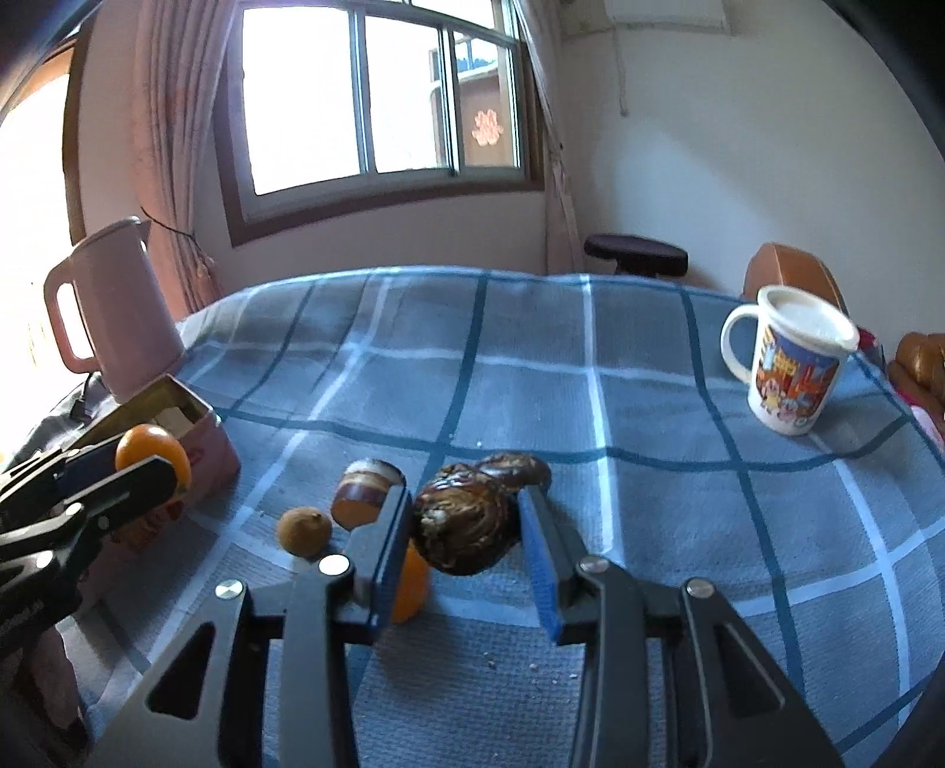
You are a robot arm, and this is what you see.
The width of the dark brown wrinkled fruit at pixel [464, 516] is 3.5 cm.
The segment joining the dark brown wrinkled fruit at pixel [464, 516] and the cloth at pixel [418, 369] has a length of 20.6 cm.
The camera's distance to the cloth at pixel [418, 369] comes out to 30.2 cm.
